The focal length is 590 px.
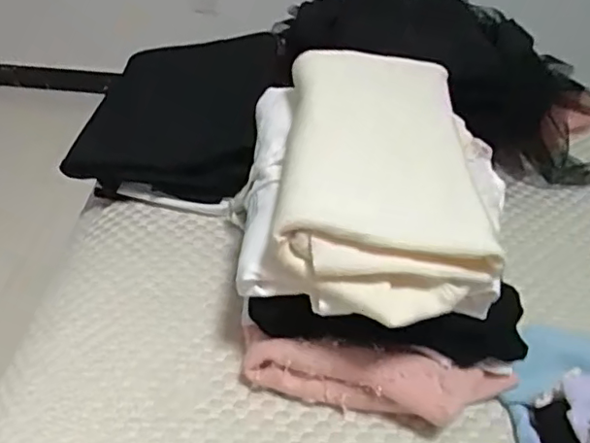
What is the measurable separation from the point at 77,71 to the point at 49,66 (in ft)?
0.331

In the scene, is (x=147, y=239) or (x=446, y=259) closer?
(x=446, y=259)

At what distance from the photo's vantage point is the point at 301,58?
26.50 inches

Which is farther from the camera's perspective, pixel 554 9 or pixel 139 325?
pixel 554 9

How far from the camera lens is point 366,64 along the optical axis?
67.3cm

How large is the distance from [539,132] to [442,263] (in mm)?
498

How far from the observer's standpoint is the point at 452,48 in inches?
35.61

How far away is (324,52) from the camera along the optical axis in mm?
666

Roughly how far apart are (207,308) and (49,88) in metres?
1.485

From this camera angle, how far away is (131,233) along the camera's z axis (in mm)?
726

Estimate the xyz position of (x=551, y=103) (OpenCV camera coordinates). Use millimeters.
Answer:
(389, -179, 889)

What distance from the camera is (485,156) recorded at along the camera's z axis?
25.62 inches

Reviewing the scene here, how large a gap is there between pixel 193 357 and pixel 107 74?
4.483 ft

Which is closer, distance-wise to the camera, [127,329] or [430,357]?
[430,357]

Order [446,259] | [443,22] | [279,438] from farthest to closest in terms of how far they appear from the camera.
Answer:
[443,22], [279,438], [446,259]

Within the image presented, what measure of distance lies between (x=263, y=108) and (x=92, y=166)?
9.46 inches

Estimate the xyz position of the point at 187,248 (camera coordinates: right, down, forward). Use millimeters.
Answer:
(-130, 32, 713)

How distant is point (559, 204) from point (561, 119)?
0.167 meters

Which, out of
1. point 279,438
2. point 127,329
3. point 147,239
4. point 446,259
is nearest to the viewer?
point 446,259

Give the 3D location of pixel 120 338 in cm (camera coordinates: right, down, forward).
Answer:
(-18.2, 12.2, 61.4)

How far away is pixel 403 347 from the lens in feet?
1.842

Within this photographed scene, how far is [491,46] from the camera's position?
0.908 m

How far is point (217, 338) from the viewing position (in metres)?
0.616
